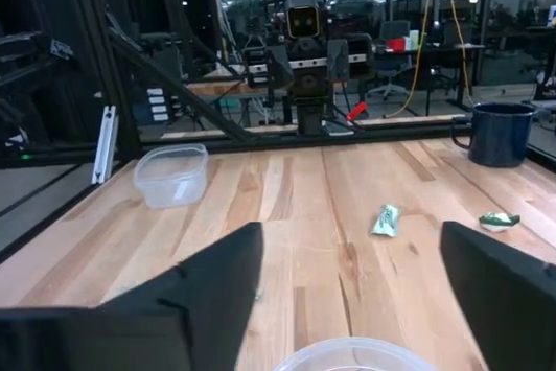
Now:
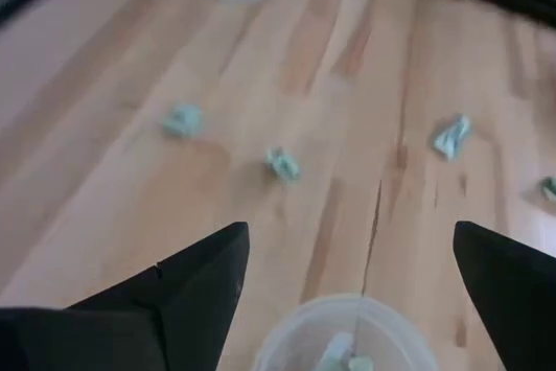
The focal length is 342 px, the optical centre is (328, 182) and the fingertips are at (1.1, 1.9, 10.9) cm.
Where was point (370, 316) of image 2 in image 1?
[363, 345]
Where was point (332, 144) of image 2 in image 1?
[286, 265]
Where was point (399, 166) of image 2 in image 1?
[351, 258]
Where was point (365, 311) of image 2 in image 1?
[358, 344]
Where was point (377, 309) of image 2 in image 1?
[368, 341]
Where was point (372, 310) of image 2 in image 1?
[364, 342]
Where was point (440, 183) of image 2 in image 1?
[392, 255]
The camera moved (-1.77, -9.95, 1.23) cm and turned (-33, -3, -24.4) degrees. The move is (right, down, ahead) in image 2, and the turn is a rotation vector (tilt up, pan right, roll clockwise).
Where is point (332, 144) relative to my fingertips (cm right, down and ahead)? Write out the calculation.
Same point in image 1: (286, 265)
Lens distortion: small
With the camera's turn undone = (286, 265) rotated by (33, 3, 24.4) degrees = (315, 46)
Shift in y = 46 - 144 = -98 px
Pixels from centre = 46 - 182 = -136 px
Depth = (focal length * move down - pixels from centre * move ahead) / shift = (342 * (-9.95) - (-136) * 1.23) / (-98) = (-3402.9 - (-167.28)) / (-98) = -3235.62 / (-98) = 33.0 cm
Right of the camera = (x - centre x) * depth / focal length = (332 - 328) * 33.0 / 342 = 0.4 cm
Down from the camera = (y - centre y) * depth / focal length = (144 - 182) * 33.0 / 342 = -3.7 cm
From the fingertips = (right, down, depth) - fingertips = (0.4, -3.7, 33.0) - (1.1, 1.9, 10.9) = (-0.7, -5.6, 22.1) cm
Is that point where the fingertips would close? no
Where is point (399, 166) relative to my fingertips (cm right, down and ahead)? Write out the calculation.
Same point in image 1: (351, 258)
Lens distortion: small
With the camera's turn undone = (351, 258) rotated by (33, 3, 24.4) degrees = (379, 68)
Shift in y = 68 - 166 = -98 px
Pixels from centre = 68 - 182 = -114 px
Depth = (focal length * move down - pixels from centre * move ahead) / shift = (342 * (-9.95) - (-114) * 1.23) / (-98) = (-3402.9 - (-140.22)) / (-98) = -3262.68 / (-98) = 33.3 cm
Right of the camera = (x - centre x) * depth / focal length = (399 - 328) * 33.3 / 342 = 6.9 cm
Down from the camera = (y - centre y) * depth / focal length = (166 - 182) * 33.3 / 342 = -1.6 cm
From the fingertips = (right, down, depth) - fingertips = (6.9, -1.6, 33.3) - (1.1, 1.9, 10.9) = (5.8, -3.5, 22.4) cm
Is that point where the fingertips would close? no
